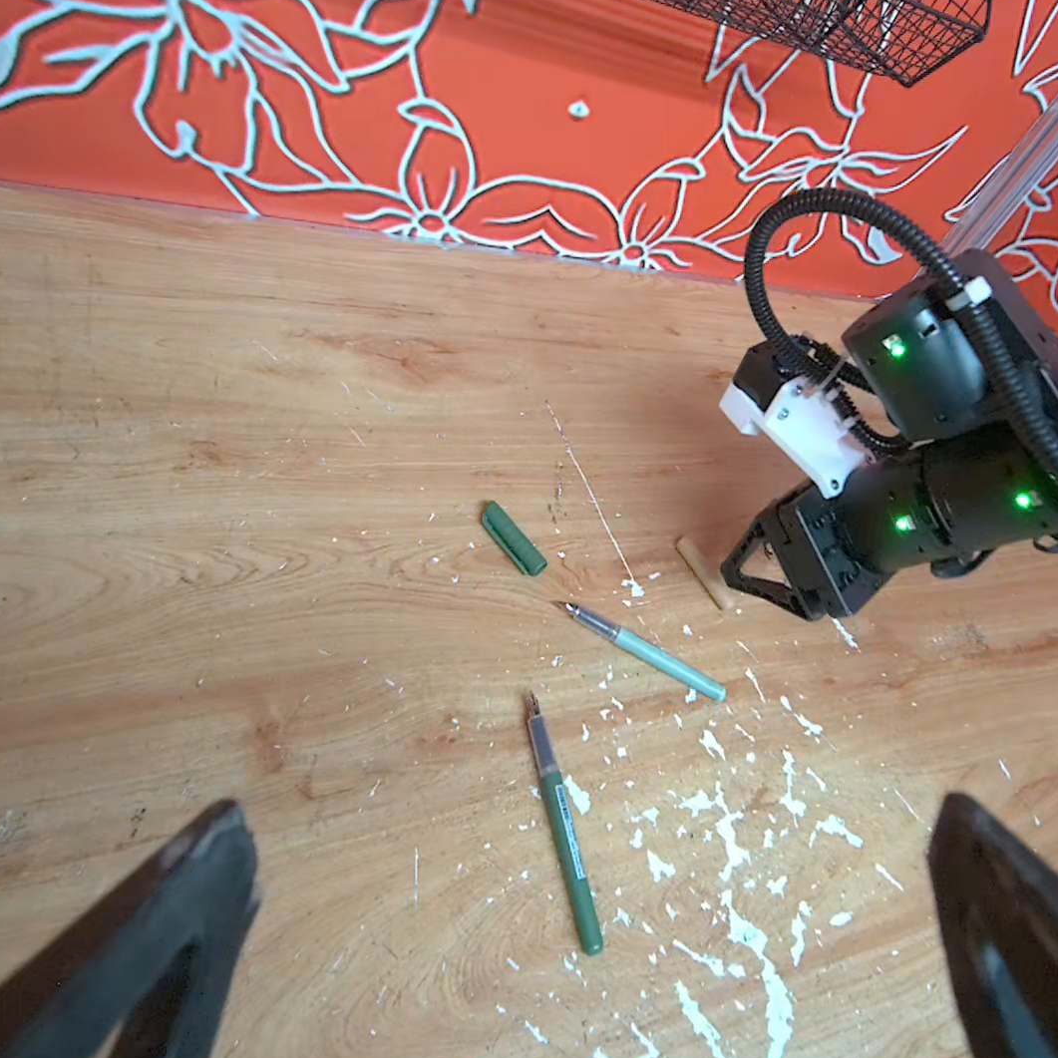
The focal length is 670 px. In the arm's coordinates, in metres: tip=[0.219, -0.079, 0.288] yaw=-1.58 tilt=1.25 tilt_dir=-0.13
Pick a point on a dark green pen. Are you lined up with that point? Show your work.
Dark green pen: pixel (535, 720)
Where the gripper would land if lowered vertically: (365, 1037)
Gap right in the image ≈ 0.068 m
Gap up in the image ≈ 0.134 m
Image right, in the arm's axes = (cos(yaw), sin(yaw)) = (cos(-1.58), sin(-1.58)) = (-0.009, -1.000)
Image up, in the arm's axes = (-sin(yaw), cos(yaw)) = (1.000, -0.009)
Move = gap right × image right + gap up × image up = 0.068 × (-0.009, -1.000) + 0.134 × (1.000, -0.009) = (0.133, -0.069) m
Goal = tip + move = (0.219, -0.079) + (0.133, -0.069) = (0.352, -0.148) m
Length of the move = √(0.133² + (-0.069)²) = 0.150 m
Lined up (within 0.02 m)? 0.150 ≥ 0.02, so no
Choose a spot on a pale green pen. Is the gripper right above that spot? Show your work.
Pale green pen: pixel (608, 629)
Where the gripper would land if lowered vertically: (365, 1037)
Gap right in the image ≈ 0.114 m
Gap up in the image ≈ 0.197 m
Image right, in the arm's axes = (cos(yaw), sin(yaw)) = (cos(-1.58), sin(-1.58)) = (-0.009, -1.000)
Image up, in the arm's axes = (-sin(yaw), cos(yaw)) = (1.000, -0.009)
Move = gap right × image right + gap up × image up = 0.114 × (-0.009, -1.000) + 0.197 × (1.000, -0.009) = (0.196, -0.116) m
Goal = tip + move = (0.219, -0.079) + (0.196, -0.116) = (0.415, -0.195) m
Length of the move = √(0.196² + (-0.116)²) = 0.228 m
Lined up (within 0.02 m)? 0.228 ≥ 0.02, so no
